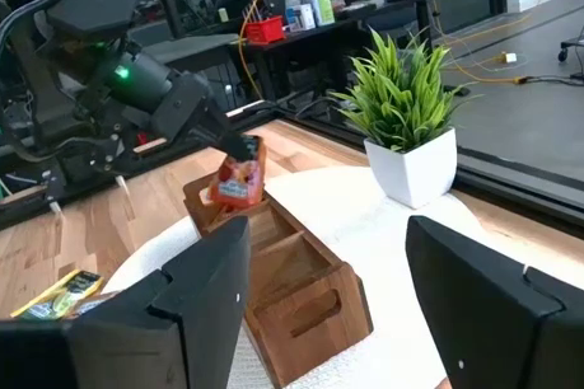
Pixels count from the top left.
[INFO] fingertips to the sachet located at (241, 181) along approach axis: 28 centimetres
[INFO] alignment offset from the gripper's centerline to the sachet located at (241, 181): left by 7 centimetres / down by 11 centimetres
